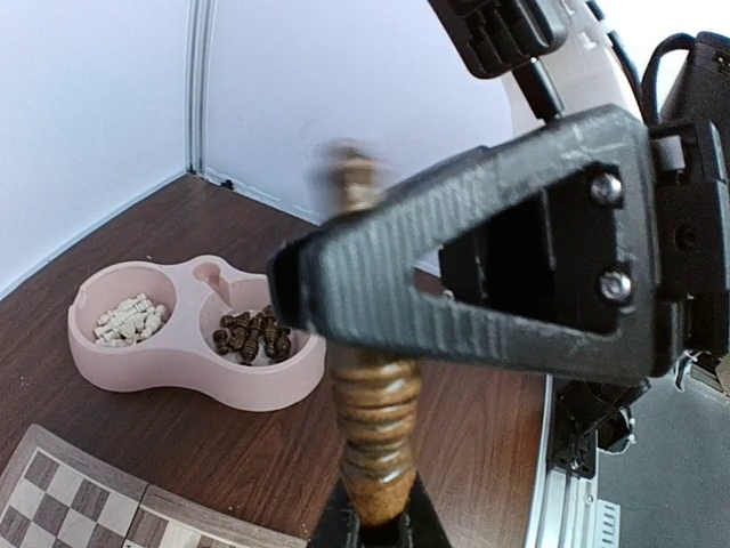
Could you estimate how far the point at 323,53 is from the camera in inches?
20.32

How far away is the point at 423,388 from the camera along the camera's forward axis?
1.423 ft

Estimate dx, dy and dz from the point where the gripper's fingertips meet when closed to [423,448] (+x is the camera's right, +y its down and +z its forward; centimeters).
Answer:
(4.9, 11.8, 28.4)

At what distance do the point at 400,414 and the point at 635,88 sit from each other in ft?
0.384

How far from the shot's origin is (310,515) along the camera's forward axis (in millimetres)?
300

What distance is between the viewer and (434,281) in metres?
0.592

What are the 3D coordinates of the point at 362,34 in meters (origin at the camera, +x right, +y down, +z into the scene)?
(-0.020, -0.366, 0.481)

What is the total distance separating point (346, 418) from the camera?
69 mm

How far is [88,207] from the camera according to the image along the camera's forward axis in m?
0.494

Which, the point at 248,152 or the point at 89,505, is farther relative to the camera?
the point at 248,152

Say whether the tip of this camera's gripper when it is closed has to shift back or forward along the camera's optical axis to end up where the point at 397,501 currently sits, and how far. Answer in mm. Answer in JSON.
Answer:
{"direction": "back", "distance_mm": 25}

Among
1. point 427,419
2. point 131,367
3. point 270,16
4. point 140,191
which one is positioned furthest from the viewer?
point 140,191

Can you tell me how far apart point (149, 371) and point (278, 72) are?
0.496 metres

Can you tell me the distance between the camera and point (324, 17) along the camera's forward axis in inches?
18.95

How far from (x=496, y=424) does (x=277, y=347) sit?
0.266m

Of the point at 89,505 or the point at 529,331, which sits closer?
the point at 529,331

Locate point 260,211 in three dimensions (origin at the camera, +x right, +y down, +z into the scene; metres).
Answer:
(-0.193, -0.123, 0.617)

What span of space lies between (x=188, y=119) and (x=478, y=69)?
703mm

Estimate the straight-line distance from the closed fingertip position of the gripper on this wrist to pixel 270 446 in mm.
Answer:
288

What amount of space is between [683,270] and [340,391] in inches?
3.31

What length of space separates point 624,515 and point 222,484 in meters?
0.452

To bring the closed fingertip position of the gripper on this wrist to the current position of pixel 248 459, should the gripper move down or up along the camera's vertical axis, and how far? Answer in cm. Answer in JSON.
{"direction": "down", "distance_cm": 11.2}

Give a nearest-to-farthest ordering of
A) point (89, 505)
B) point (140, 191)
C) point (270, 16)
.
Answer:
point (89, 505), point (270, 16), point (140, 191)

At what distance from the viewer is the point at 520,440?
40.5 cm

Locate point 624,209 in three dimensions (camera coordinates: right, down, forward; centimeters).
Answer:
(5.4, -1.6, 7.0)

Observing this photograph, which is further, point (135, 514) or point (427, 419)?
point (427, 419)

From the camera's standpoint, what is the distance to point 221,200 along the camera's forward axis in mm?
618
